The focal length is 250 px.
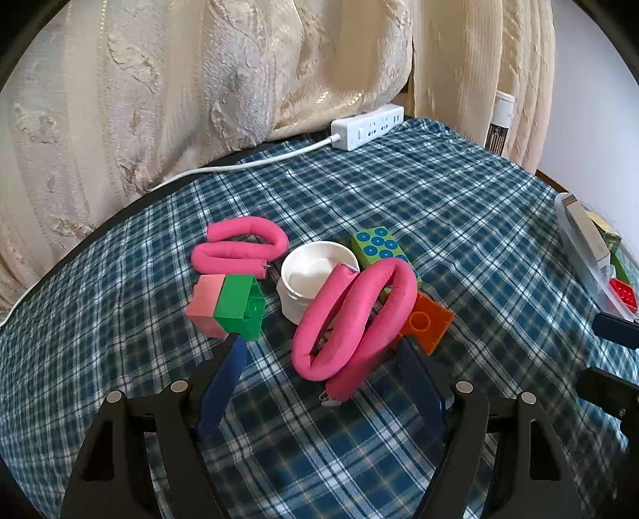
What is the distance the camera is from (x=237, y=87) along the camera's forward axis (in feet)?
0.747

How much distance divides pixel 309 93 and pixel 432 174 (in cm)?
23.9

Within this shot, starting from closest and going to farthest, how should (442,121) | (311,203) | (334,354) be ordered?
(334,354) → (311,203) → (442,121)

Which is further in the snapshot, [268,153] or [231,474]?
[268,153]

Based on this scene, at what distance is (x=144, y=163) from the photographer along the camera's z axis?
0.267 m

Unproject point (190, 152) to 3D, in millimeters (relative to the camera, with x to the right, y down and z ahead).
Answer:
(-197, -180, 304)

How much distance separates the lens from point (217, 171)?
30.8 cm

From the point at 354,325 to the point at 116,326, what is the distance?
0.205 m

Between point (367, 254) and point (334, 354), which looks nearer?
point (334, 354)

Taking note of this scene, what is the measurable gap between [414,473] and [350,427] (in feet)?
0.152

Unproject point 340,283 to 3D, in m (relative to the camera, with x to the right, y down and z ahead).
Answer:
(0.010, 0.006, 0.127)

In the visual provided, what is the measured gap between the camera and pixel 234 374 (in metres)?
0.093

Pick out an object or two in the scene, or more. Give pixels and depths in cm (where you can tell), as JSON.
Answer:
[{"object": "orange brick", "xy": [429, 323], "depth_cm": 12.6}, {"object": "white power strip", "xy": [368, 128], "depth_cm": 32.6}, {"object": "white jar", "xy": [316, 280]}, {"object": "green dotted brick", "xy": [380, 248], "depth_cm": 17.6}, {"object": "pink-and-green brick", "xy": [228, 304], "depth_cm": 13.5}]

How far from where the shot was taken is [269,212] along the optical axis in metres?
0.240

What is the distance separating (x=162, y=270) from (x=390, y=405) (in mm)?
221

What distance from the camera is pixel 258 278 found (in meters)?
0.178

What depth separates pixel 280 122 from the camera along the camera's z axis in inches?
12.91

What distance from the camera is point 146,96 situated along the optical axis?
202 mm
